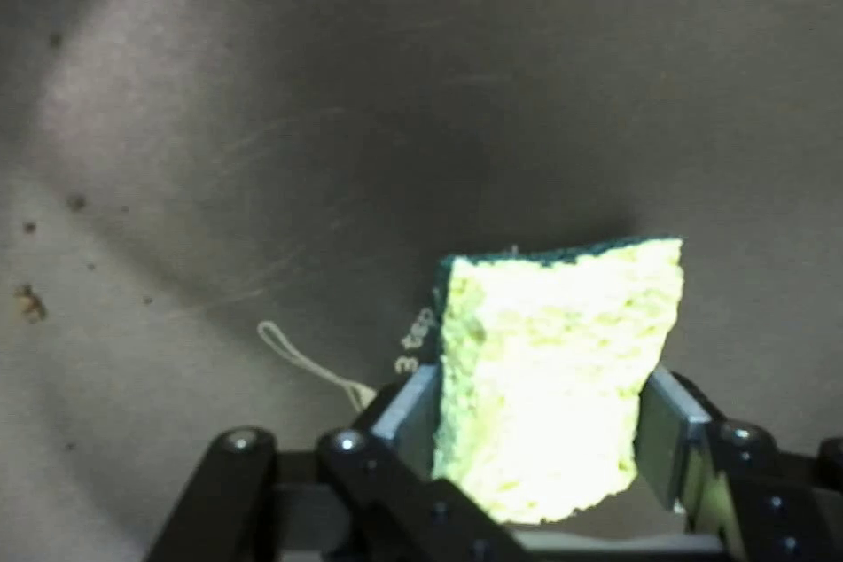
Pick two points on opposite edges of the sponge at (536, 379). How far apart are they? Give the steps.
Real size ≈ 4.5 cm
Edge pixels: (443, 377), (643, 382)
Size in pixels = √((643 − 443)² + (382 − 377)²) = 200 px
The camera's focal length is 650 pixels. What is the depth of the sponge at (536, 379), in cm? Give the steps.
Distance from the camera = focal length × real size ÷ size in pixels = 650 × 4.5 ÷ 200 = 14.6 cm
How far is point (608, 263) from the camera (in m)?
0.135
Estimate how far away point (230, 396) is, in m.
0.160
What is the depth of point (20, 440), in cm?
15.8
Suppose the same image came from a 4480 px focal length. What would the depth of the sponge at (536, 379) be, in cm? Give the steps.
Distance from the camera = focal length × real size ÷ size in pixels = 4480 × 4.5 ÷ 200 = 100.8 cm
